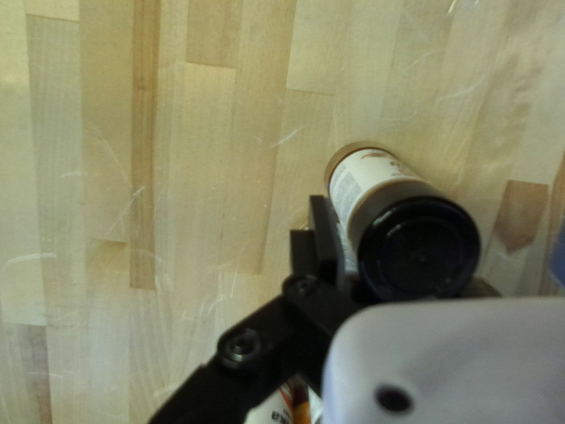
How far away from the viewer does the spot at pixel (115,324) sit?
approximately 11.0in
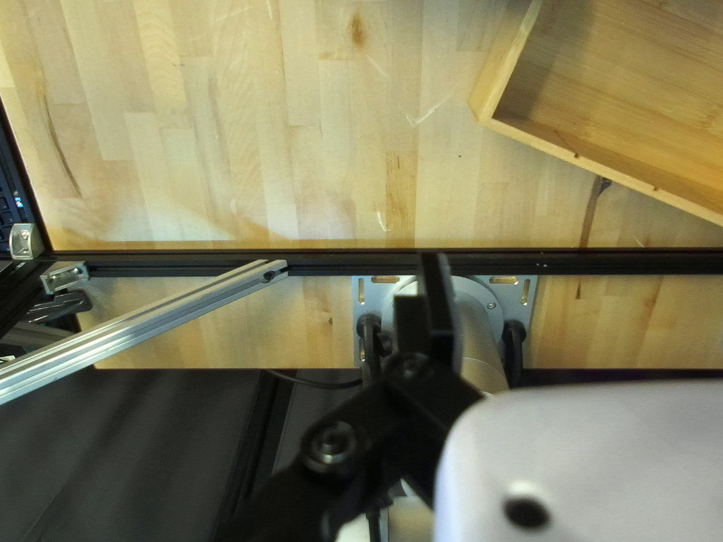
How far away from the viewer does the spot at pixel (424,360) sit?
approximately 4.6in
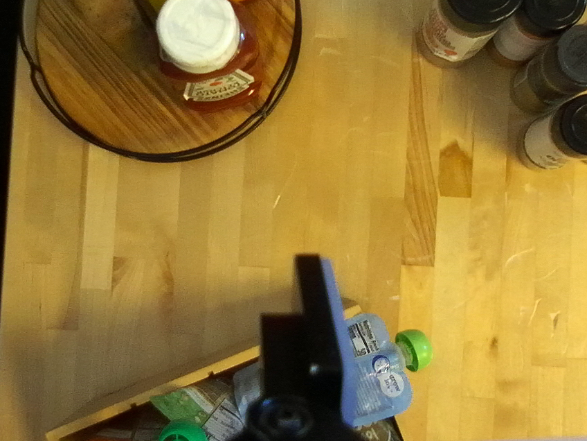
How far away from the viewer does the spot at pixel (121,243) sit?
approximately 25.3in
